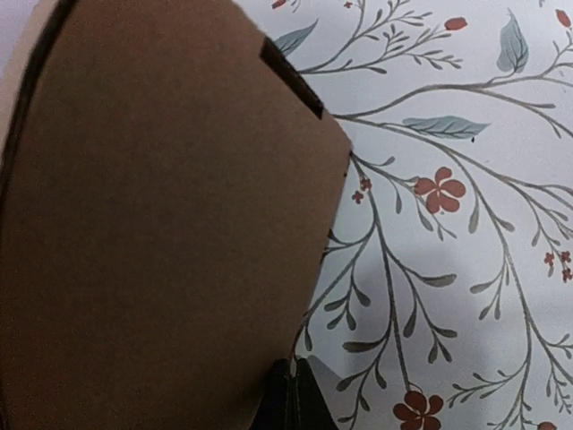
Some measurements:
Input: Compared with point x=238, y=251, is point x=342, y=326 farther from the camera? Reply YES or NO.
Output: YES
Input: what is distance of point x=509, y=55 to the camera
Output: It's about 8cm away.
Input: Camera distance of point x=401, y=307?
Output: Close to 9cm.
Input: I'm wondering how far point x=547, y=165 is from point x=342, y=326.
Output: They're about 9cm apart.
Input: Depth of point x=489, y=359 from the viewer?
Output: 7cm, roughly.
